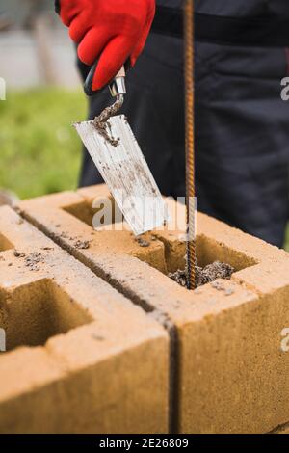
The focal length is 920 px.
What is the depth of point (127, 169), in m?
1.046
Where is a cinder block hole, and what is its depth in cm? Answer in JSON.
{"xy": [204, 254], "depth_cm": 106.6}
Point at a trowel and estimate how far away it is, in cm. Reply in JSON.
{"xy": [123, 163], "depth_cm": 104.6}
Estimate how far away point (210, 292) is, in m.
0.924
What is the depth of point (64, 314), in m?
0.942
